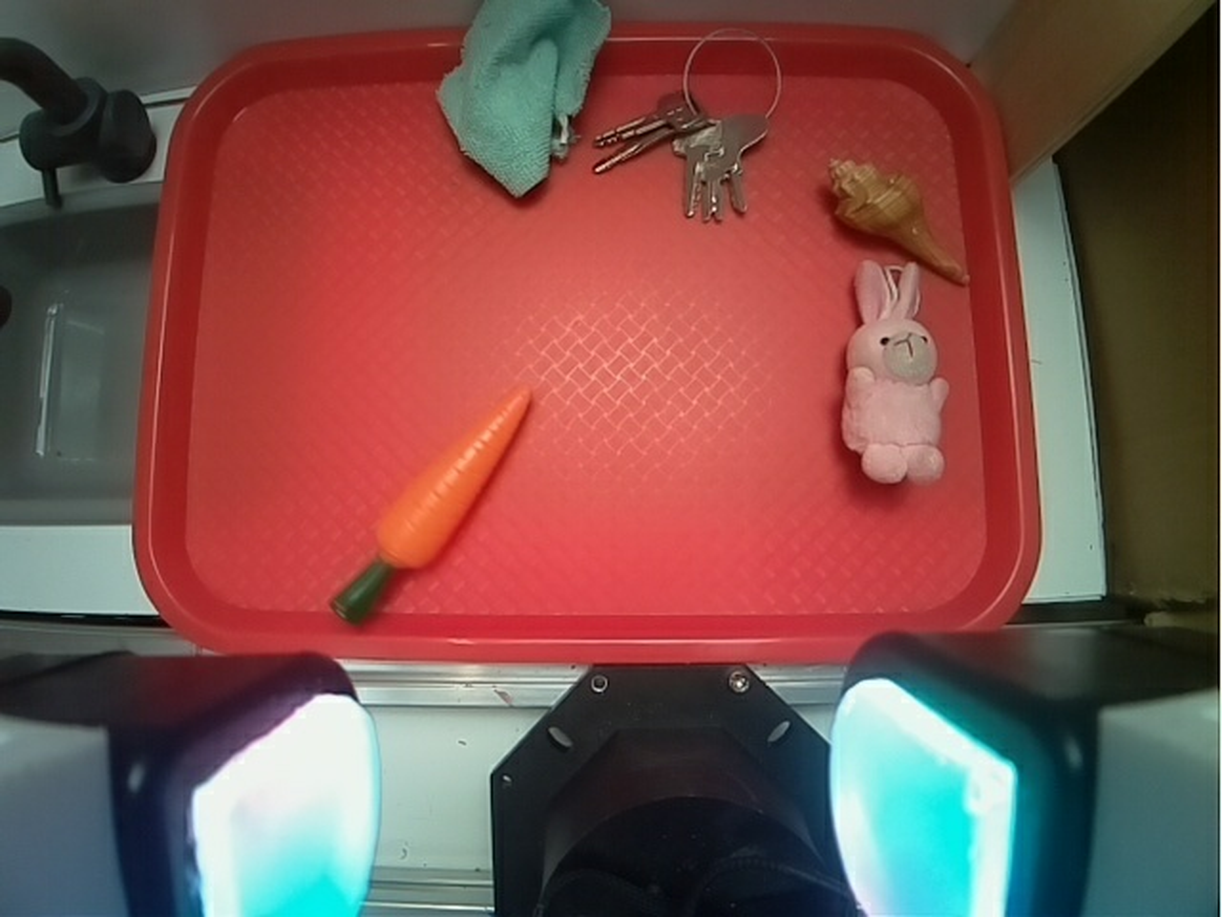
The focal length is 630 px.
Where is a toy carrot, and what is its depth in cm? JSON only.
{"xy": [443, 499], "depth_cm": 28.4}
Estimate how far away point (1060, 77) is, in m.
0.252
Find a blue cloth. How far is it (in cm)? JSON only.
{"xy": [522, 81], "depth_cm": 28.6}
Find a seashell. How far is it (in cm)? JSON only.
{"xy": [890, 209], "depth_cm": 28.3}
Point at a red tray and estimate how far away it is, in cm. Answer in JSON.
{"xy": [573, 593], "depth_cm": 29.3}
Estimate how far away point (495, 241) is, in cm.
30.9
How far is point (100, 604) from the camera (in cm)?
31.8
